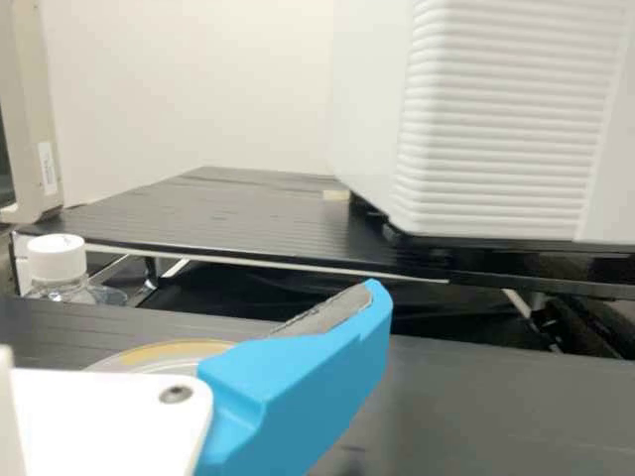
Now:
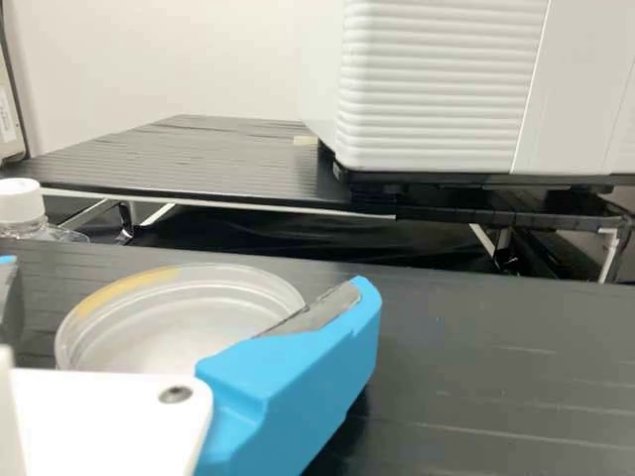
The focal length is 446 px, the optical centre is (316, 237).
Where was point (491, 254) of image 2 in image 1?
[527, 316]
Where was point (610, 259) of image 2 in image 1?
out of view
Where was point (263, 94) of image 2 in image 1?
[287, 148]
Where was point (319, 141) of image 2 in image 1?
[354, 197]
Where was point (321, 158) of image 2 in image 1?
[357, 215]
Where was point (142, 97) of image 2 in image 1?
[168, 149]
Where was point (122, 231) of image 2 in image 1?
[146, 282]
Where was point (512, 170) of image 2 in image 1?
[575, 238]
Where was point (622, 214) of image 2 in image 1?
out of view
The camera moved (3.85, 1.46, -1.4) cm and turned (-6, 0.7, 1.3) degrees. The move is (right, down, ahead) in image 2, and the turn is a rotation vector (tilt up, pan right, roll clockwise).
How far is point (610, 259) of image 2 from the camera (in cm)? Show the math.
Same point in image 1: out of view, so can't triangulate
Depth ≈ 42.9 cm
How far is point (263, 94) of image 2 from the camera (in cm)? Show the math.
Same point in image 1: (287, 148)
Lens distortion: small
Without the rotation = (287, 148) rotated by (6, -0.7, -1.3) degrees = (278, 99)
Disparity in x = 278 − 263 = 15 px
Pixels from centre = 278 − 316 = -38 px
Depth = (focal length × move right − pixels from centre × move ahead) / disparity = (446 × 3.85 − (-38) × (-1.4)) / 15 = (1717.1 − 53.2) / 15 = 1663.9 / 15 = 110.9 cm
